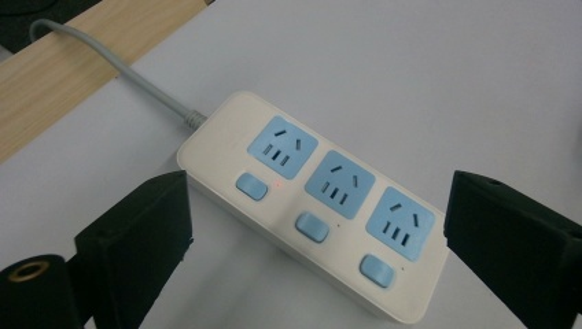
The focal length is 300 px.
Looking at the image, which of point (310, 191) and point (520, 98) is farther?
point (520, 98)

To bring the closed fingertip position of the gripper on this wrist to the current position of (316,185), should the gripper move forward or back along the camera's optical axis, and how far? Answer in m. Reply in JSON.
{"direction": "forward", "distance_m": 0.065}

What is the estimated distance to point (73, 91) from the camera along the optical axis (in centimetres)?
23.9

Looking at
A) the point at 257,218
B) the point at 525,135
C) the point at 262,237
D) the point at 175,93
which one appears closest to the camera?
the point at 257,218

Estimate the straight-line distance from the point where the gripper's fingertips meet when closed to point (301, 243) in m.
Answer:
0.063

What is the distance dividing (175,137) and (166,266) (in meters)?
0.146

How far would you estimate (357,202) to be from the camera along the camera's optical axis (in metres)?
0.176

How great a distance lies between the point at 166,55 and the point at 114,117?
6.6 centimetres

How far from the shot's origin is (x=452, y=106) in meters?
0.254

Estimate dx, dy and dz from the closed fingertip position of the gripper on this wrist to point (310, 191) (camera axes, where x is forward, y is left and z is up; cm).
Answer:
(6.3, -0.2, -0.9)

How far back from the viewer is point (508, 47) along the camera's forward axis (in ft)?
0.962

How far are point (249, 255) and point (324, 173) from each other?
0.069 metres

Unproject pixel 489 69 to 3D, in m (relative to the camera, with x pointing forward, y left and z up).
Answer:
(0.278, -0.188, 0.089)

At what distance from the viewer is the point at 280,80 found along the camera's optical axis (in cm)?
24.3

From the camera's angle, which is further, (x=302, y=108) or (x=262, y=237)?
(x=302, y=108)

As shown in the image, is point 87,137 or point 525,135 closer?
point 87,137

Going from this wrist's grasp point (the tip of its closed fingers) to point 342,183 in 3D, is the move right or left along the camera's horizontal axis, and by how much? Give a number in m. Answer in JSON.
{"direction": "right", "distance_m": 0.021}

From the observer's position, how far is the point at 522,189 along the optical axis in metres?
0.228

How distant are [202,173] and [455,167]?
18.7 centimetres

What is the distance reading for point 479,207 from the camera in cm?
7.8

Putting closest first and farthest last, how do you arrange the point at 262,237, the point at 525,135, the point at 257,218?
1. the point at 257,218
2. the point at 262,237
3. the point at 525,135

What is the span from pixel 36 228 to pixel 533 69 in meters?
0.423

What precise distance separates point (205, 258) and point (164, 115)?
0.353 feet

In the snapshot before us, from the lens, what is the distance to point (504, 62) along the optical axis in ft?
0.930

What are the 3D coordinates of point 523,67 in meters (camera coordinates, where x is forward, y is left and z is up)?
(0.284, -0.226, 0.093)

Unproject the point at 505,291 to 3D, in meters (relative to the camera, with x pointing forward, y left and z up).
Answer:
(0.071, -0.052, -0.031)

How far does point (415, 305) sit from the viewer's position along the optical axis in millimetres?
157
